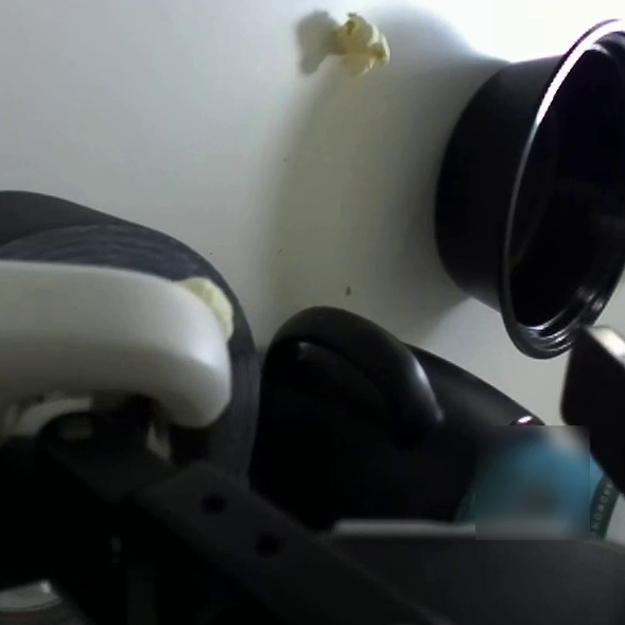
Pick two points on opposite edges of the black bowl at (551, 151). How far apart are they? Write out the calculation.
True size ~ 14.2 cm
Edges: (503, 317), (591, 30)
Apparent size = sqrt((591 - 503)**2 + (317 - 30)**2) = 300 px
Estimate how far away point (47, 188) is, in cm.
24.6
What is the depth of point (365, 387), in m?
0.275
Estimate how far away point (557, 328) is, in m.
0.445
